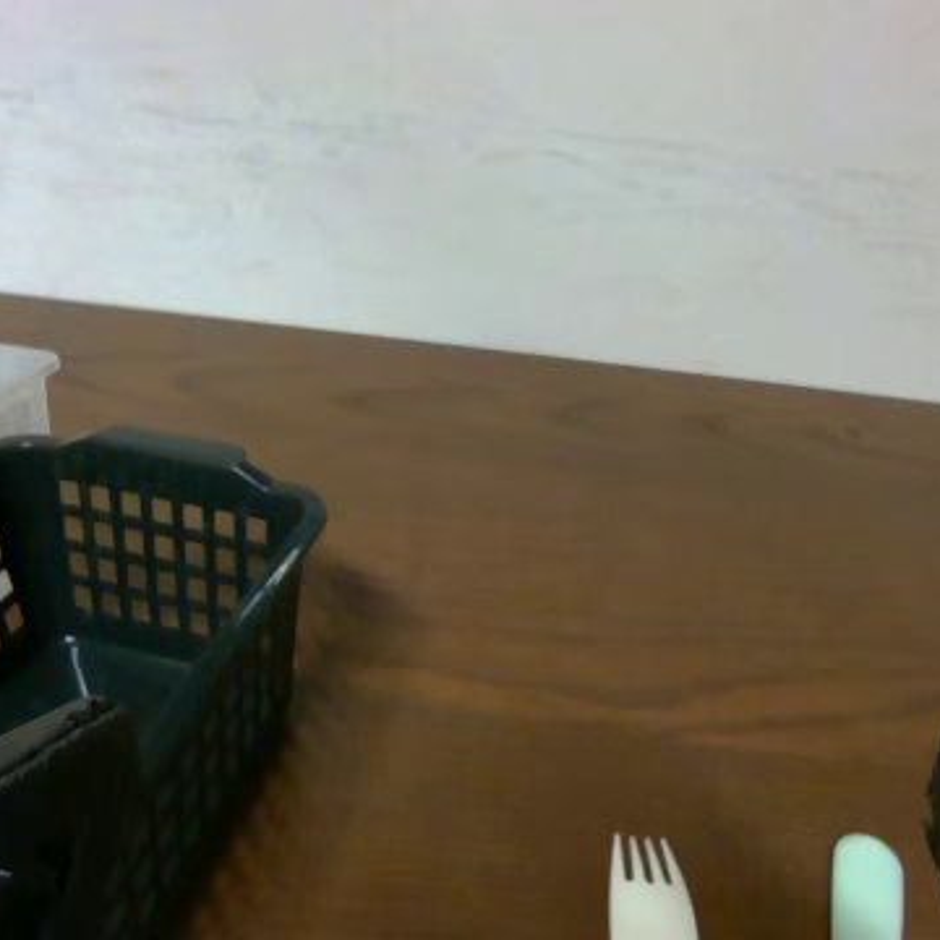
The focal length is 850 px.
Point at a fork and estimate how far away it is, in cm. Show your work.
Pixel: (651, 886)
Edge pixels: (609, 886), (688, 886)
Size in pixels = 688 − 609 = 79 px
True size ≈ 2.5 cm
Distance from the camera = focal length × true size ÷ size in pixels = 850 × 2.5 ÷ 79 = 26.9 cm
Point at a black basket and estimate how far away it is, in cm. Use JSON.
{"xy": [43, 651], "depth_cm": 32.7}
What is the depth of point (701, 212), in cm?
54.3
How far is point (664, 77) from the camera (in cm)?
49.8
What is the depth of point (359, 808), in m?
0.284
